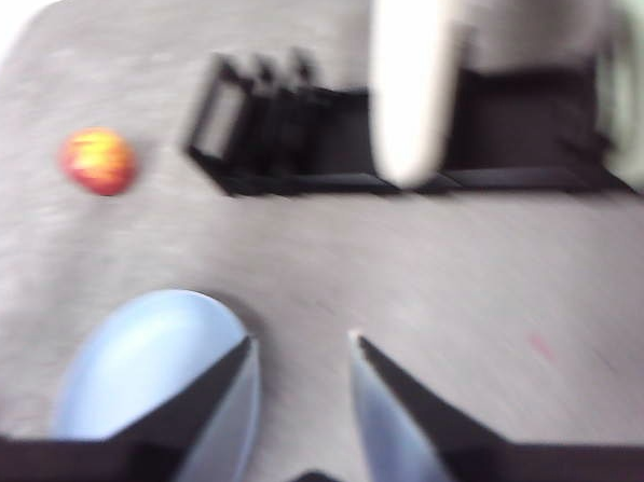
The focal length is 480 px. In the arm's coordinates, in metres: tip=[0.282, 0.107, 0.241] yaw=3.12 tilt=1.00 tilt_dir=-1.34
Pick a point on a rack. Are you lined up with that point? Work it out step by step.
Rack: at (310, 138)
Going straight down, the gripper lands at: (435, 479)
Gap right in the picture ≈ -0.075 m
Gap up in the picture ≈ 0.308 m
Picture right, in the arm's axes = (cos(yaw), sin(yaw)) = (cos(3.12), sin(3.12)) = (-1.000, 0.022)
Picture up, in the arm's axes = (-sin(yaw), cos(yaw)) = (-0.022, -1.000)
Move = gap right · picture right + gap up · picture up = -0.075 · (-1.000, 0.022) + 0.308 · (-0.022, -1.000) = (0.068, -0.310) m
Target = tip + move = (0.282, 0.107) + (0.068, -0.310) = (0.350, -0.203) m
Distance to move = √(0.068² + (-0.310)²) = 0.317 m
Lined up (within 0.02 m)? 0.317 ≥ 0.02, so no
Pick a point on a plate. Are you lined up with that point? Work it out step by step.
Plate: at (149, 358)
Going straight down, the gripper lands at: (435, 479)
Gap right in the picture ≈ -0.245 m
Gap up in the picture ≈ 0.114 m
Picture right, in the arm's axes = (cos(yaw), sin(yaw)) = (cos(3.12), sin(3.12)) = (-1.000, 0.022)
Picture up, in the arm's axes = (-sin(yaw), cos(yaw)) = (-0.022, -1.000)
Move = gap right · picture right + gap up · picture up = -0.245 · (-1.000, 0.022) + 0.114 · (-0.022, -1.000) = (0.242, -0.119) m
Target = tip + move = (0.282, 0.107) + (0.242, -0.119) = (0.524, -0.012) m
Distance to move = √(0.242² + (-0.119)²) = 0.270 m
Lined up (within 0.02 m)? 0.270 ≥ 0.02, so no
